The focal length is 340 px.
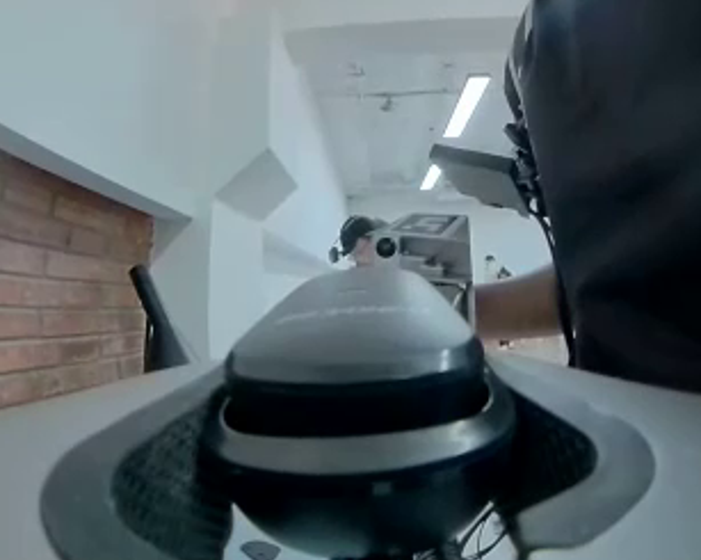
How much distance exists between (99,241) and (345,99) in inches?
118.72

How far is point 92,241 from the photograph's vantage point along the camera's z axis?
0.67m

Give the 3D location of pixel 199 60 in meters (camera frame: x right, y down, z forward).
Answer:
(-0.460, -0.624, 0.825)

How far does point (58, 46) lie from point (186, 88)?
0.45 meters

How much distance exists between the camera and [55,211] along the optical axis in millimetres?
550

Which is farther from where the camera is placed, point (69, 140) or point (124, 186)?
point (124, 186)

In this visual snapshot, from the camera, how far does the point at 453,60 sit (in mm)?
2568

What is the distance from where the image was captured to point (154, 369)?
645 mm

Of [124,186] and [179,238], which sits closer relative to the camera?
[124,186]

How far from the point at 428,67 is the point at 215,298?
2.83 meters

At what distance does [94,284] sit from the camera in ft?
2.25

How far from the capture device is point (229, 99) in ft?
2.92

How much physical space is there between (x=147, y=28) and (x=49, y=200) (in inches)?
16.88

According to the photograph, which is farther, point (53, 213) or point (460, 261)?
point (53, 213)

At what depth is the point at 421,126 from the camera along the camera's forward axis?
375.4cm

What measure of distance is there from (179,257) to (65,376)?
0.41m

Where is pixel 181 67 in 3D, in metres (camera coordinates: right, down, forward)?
(-0.460, -0.536, 0.734)

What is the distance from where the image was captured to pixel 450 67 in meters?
2.67

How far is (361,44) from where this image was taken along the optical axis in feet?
3.63

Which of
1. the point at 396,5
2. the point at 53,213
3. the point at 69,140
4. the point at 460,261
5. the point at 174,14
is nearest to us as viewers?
the point at 460,261

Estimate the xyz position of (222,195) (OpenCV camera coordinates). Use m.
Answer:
(-0.367, -0.229, 0.925)

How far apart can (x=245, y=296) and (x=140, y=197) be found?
1.684ft

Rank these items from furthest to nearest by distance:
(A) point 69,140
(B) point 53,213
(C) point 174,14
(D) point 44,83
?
(C) point 174,14 > (B) point 53,213 > (A) point 69,140 > (D) point 44,83
